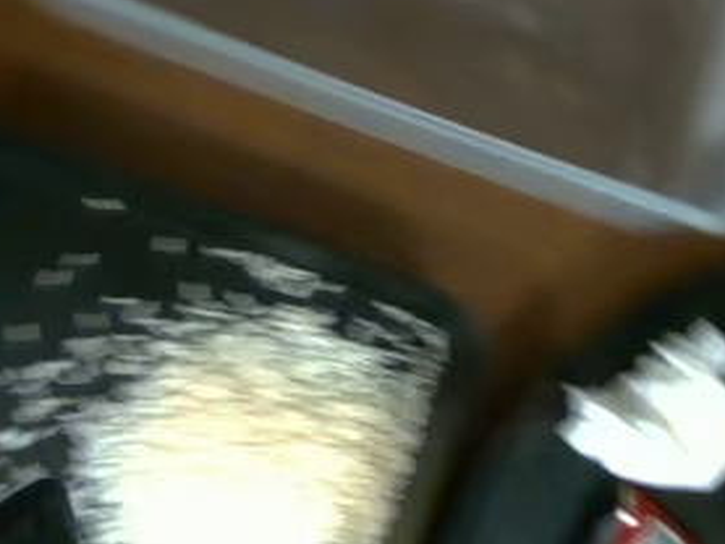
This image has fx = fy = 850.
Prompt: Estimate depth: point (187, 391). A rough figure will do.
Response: 15 inches

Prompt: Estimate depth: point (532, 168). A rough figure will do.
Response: 12 inches

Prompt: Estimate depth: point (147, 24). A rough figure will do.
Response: 12 inches

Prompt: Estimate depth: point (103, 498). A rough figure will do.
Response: 15 inches

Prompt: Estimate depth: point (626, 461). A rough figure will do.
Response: 14 inches

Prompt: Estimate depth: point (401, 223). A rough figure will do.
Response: 15 inches

